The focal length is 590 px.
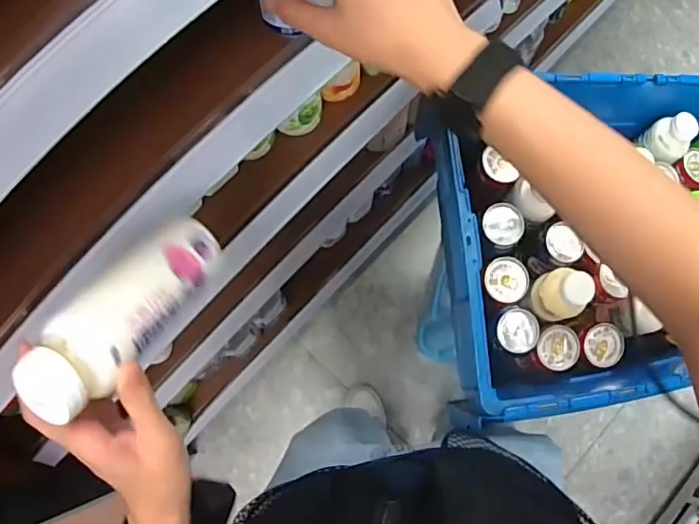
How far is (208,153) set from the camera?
43.2cm

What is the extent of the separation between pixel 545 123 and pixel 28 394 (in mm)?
303

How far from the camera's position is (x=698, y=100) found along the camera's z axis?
0.697m

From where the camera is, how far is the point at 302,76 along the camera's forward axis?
0.467 m

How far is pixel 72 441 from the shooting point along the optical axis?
0.291 meters

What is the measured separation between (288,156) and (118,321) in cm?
42.7

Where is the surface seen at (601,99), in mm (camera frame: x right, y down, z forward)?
(376, -240, 792)

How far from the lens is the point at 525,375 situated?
0.749 metres

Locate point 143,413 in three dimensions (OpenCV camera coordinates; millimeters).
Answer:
(-117, 87, 309)

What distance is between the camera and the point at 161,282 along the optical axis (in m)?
0.337

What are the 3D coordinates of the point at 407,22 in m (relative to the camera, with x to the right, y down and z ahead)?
(0.030, -0.131, 0.301)

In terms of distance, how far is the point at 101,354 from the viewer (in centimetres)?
28.5

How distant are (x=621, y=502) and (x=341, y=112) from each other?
3.950ft

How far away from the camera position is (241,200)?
2.222 feet

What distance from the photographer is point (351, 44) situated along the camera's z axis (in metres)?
0.318
